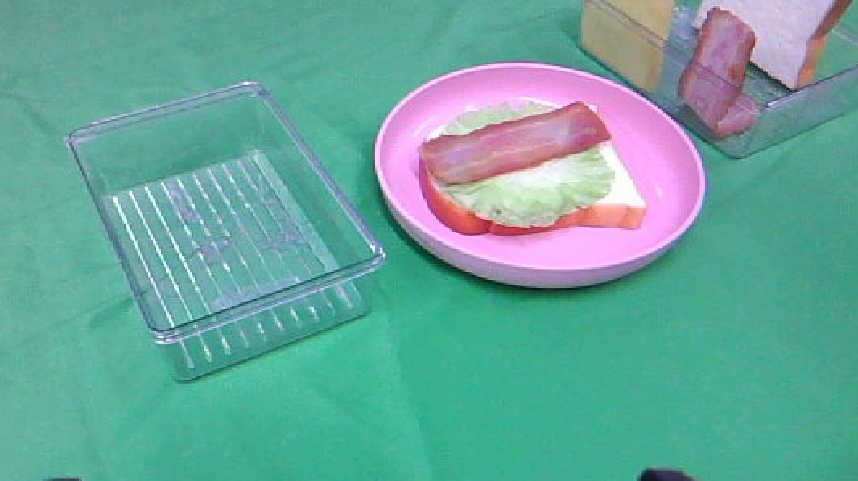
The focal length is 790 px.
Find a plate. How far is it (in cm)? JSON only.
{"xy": [578, 256], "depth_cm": 49.7}
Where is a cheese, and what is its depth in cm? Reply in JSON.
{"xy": [631, 50], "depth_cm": 60.8}
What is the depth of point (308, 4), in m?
0.704
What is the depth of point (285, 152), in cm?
52.5
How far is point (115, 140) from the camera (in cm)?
51.9
